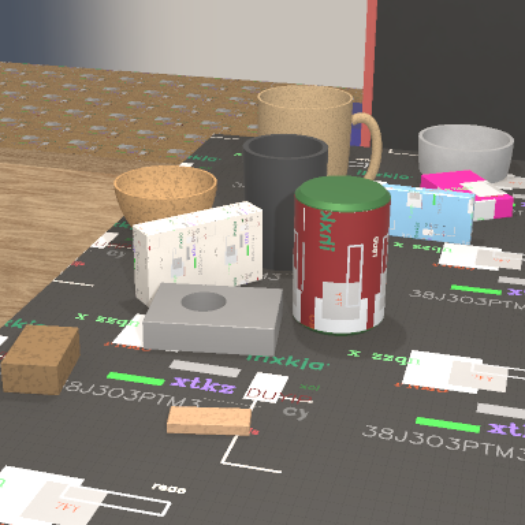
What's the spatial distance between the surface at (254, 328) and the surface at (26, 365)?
17 centimetres
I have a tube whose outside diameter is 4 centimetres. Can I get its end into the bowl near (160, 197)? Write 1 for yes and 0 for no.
1
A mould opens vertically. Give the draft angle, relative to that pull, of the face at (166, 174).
9 degrees
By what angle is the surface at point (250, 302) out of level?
0 degrees
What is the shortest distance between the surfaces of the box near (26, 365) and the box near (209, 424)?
8 centimetres
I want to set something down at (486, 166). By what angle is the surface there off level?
86 degrees
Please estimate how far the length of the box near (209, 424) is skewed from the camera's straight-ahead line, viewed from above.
88 degrees
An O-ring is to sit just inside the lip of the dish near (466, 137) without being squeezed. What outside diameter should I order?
10 centimetres
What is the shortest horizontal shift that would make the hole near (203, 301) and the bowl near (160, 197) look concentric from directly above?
20 centimetres
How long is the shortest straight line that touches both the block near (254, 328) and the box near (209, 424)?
9 centimetres
